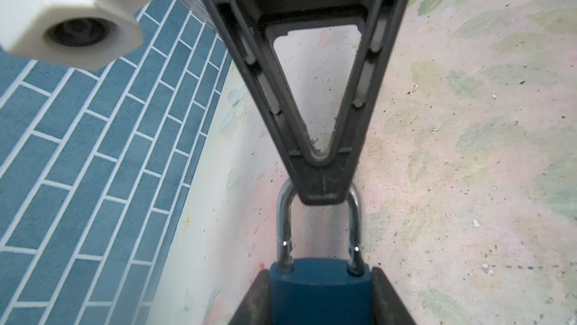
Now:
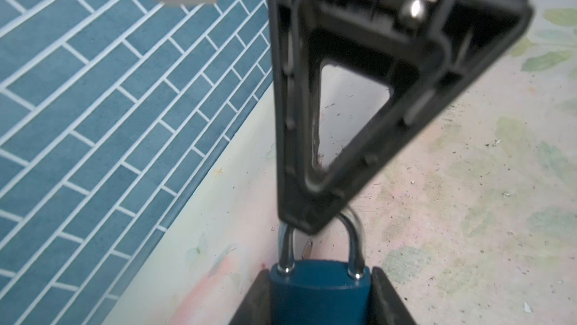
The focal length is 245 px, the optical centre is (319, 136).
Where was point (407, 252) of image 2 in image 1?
[370, 220]
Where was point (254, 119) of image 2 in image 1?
[206, 155]
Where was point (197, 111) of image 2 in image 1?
[144, 171]
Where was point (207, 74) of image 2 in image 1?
[141, 132]
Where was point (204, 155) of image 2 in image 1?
[168, 212]
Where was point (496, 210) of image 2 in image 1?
[430, 148]
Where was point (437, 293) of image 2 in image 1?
[403, 245]
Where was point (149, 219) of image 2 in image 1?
[129, 300]
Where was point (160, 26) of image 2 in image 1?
[70, 102]
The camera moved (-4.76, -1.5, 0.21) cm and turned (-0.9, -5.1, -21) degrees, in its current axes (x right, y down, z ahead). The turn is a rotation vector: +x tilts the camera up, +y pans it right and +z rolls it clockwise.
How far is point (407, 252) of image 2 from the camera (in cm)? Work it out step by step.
In image 1: (370, 220)
Lens distortion: small, but non-square pixels can throw off triangulation
Estimated depth ~ 25.2 cm
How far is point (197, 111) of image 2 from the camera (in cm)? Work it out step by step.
In image 1: (144, 171)
Lens distortion: small
Corrected for the turn = (144, 171) rotated by (0.9, 5.1, 21) degrees = (175, 108)
Shift in x = 175 - 197 = -22 px
Pixels from centre = 175 - 319 = -144 px
Depth = (focal length * move right - pixels from centre * move ahead) / shift = (245 * (-4.76) - (-144) * 0.21) / (-22) = (-1166.2 - (-30.24)) / (-22) = -1135.96 / (-22) = 51.6 cm
